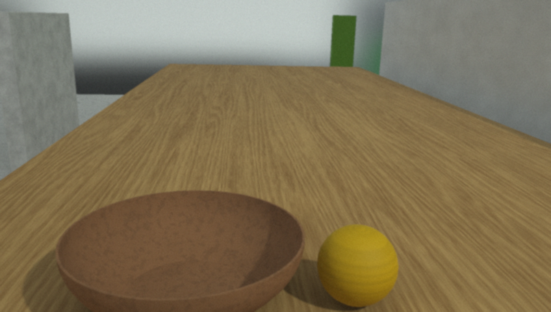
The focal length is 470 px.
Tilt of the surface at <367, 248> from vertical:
53 deg
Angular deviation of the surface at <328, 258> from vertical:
25 deg
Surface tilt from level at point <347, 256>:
51 deg
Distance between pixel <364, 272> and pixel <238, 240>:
4 in
